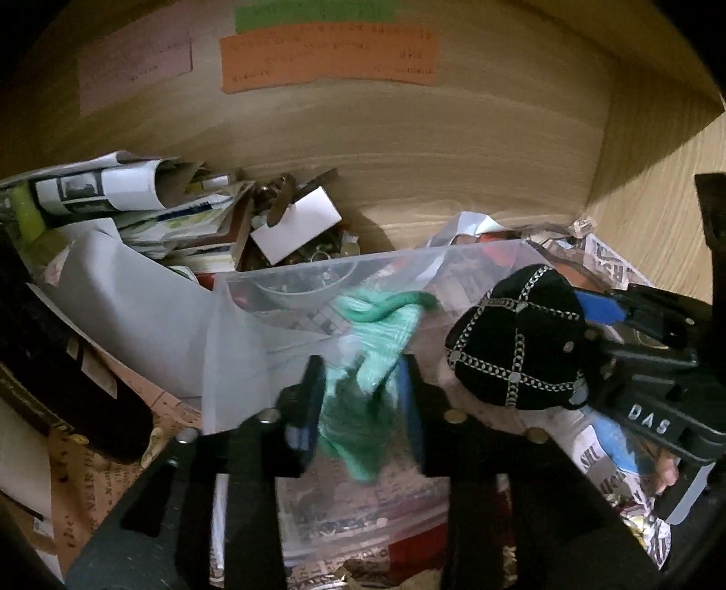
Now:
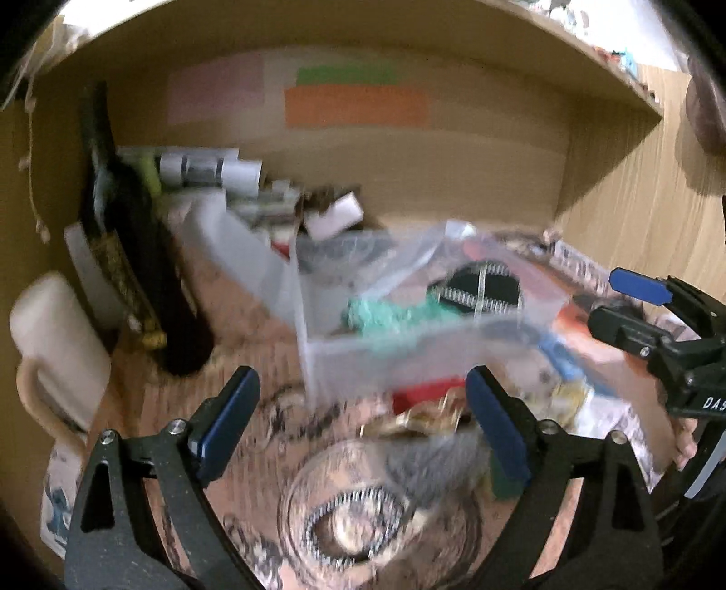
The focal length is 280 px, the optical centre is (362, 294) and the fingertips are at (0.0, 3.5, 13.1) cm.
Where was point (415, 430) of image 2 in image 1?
out of view
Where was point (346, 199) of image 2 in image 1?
[312, 197]
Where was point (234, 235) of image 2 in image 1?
[139, 281]
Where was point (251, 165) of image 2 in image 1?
[141, 169]
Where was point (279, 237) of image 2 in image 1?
[210, 268]
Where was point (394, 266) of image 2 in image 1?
[390, 287]
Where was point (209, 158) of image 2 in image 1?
[88, 169]
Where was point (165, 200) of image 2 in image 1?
[51, 239]
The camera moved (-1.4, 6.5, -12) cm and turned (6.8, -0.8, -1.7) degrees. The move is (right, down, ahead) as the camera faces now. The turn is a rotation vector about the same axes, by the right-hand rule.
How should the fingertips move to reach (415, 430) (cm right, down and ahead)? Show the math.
In image 1: out of view, so can't triangulate
Depth by eye ≈ 16.0 cm
Right of the camera ≈ 3.3 cm
Down from the camera ≈ 8.6 cm
From the fingertips = (right, down, depth) - fingertips = (3.3, 8.6, 16.0) - (0.0, 3.5, 13.1) = (3.3, 5.1, 2.9) cm
Is that point where the fingertips would close? no
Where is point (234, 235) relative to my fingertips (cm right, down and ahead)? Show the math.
In image 1: (139, 281)
Lens distortion: too large to triangulate
Depth by eye ≈ 26.4 cm
Right of the camera ≈ -13.3 cm
Down from the camera ≈ -6.1 cm
From the fingertips = (right, down, depth) - fingertips = (-13.3, -6.1, 26.4) - (0.0, 3.5, 13.1) = (-13.3, -9.6, 13.3) cm
Is that point where the fingertips would close? no
